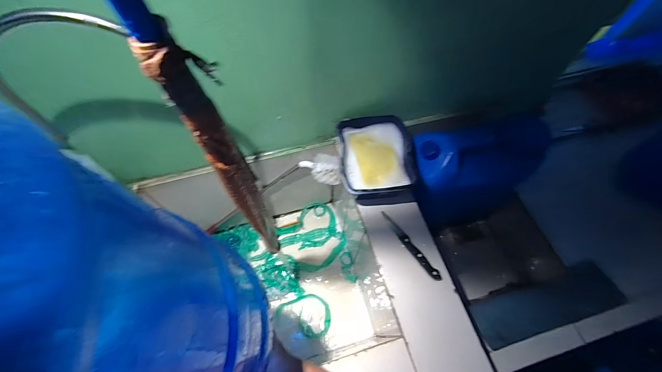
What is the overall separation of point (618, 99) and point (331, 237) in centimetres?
112.9

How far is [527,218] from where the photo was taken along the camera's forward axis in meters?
0.895

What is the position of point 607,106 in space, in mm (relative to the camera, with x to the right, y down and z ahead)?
(1005, -290, 1032)

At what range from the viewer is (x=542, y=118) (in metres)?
0.874

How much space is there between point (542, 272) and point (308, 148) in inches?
31.92

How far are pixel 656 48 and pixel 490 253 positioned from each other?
97.4 cm

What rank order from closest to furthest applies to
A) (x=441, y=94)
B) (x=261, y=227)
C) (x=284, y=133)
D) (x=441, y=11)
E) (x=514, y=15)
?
(x=261, y=227), (x=284, y=133), (x=514, y=15), (x=441, y=11), (x=441, y=94)

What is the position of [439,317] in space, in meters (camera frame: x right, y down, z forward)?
(0.215, 0.261, 0.562)

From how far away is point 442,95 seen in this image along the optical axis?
1.003m

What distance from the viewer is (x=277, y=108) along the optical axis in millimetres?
652

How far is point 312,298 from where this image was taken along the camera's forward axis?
0.899m

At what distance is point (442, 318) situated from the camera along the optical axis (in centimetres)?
56.0

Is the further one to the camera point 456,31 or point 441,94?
point 441,94

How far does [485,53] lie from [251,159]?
76.9cm

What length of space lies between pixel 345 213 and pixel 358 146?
426 millimetres

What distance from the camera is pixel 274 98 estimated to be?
64.1cm

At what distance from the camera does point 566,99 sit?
3.664 ft

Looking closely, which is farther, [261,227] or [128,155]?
[128,155]

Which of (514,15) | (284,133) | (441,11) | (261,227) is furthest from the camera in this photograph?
(441,11)

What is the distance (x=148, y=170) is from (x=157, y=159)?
34 millimetres

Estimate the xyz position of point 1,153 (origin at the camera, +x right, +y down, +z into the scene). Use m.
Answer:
(-0.112, -0.011, 0.097)

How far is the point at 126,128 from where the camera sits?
2.033 ft

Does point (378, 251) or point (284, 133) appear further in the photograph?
point (284, 133)
